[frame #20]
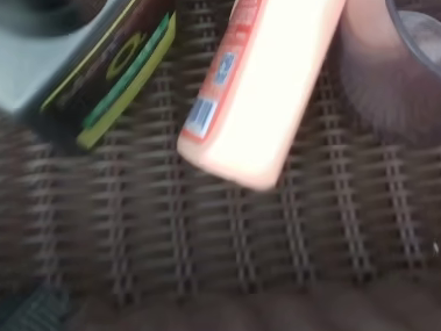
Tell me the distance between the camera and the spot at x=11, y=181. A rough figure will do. Roughly 0.24 meters.
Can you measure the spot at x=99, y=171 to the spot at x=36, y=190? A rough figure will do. I get 0.02 meters.
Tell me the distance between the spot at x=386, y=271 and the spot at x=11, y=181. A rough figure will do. Looks like 0.13 meters.
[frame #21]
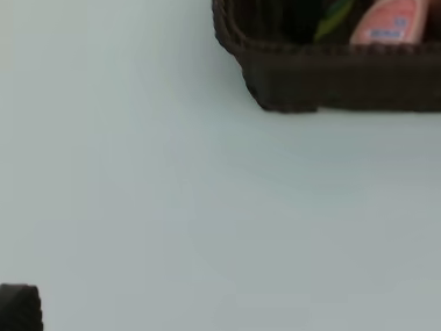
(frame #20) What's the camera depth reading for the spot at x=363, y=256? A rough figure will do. 0.24 meters from the camera.
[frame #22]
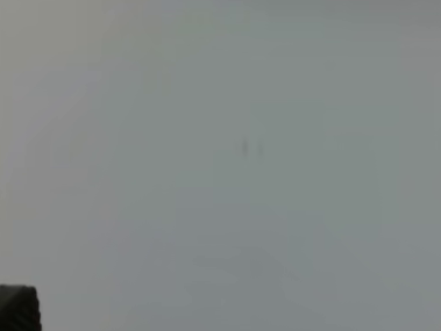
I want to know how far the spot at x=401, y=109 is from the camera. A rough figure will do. Estimated at 0.46 meters.
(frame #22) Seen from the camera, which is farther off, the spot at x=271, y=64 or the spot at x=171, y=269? The spot at x=271, y=64, by depth.
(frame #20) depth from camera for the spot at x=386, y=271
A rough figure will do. Around 0.24 meters.
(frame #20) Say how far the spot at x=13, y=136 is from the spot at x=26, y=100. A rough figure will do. approx 0.10 meters
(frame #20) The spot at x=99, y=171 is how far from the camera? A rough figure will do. The camera is 0.25 meters from the spot at x=99, y=171.
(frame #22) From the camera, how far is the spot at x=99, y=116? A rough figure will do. About 0.43 meters from the camera.
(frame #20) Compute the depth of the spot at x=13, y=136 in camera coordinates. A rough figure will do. 0.25 meters from the camera.
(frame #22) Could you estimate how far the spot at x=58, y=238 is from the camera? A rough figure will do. That's 0.39 meters.
